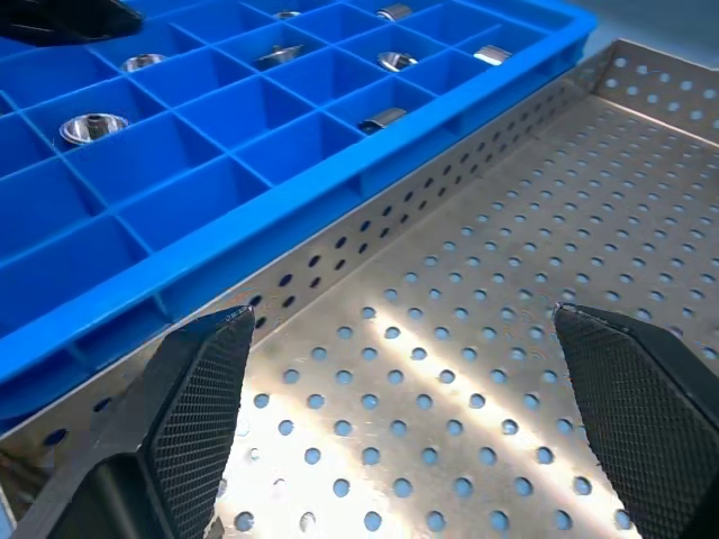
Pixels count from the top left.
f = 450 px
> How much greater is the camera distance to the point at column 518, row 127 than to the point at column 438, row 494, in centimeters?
11.6
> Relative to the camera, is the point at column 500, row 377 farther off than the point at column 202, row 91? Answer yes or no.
no
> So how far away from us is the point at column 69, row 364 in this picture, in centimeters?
14.5
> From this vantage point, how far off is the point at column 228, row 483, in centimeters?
16.9
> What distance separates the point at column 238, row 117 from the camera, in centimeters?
27.2
